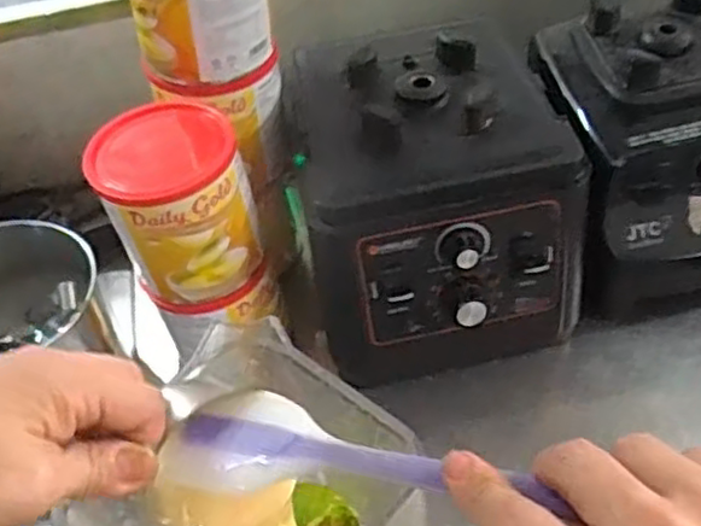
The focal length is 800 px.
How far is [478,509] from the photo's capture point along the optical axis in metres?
0.257

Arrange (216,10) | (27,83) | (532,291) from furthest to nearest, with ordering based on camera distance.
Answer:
(27,83)
(532,291)
(216,10)

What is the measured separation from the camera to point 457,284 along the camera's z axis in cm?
58.4

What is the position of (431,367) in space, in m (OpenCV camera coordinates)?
(0.067, 0.087, 0.658)

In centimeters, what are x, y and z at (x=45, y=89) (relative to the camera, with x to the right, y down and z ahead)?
(-29.5, -16.8, 79.4)

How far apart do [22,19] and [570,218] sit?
531 millimetres

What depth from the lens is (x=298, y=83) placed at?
65.4cm

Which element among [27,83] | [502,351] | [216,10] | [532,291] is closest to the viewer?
[216,10]

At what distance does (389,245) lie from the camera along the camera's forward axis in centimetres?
55.6

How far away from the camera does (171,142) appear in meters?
0.551

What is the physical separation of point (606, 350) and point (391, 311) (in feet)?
0.678

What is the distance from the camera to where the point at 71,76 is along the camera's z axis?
79.4 centimetres

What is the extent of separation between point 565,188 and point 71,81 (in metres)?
0.503

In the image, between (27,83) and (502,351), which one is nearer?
(502,351)

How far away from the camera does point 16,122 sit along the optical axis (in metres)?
0.809

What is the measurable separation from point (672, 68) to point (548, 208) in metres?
0.170

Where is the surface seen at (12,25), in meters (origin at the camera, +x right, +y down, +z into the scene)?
(-0.309, -0.217, 0.752)

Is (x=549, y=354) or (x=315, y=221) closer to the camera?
(x=315, y=221)

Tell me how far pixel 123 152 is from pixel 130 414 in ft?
0.936

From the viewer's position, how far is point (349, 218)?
0.548m

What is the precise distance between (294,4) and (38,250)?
0.325 metres

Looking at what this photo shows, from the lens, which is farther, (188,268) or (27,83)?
(27,83)

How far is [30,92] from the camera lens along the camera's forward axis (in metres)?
0.792
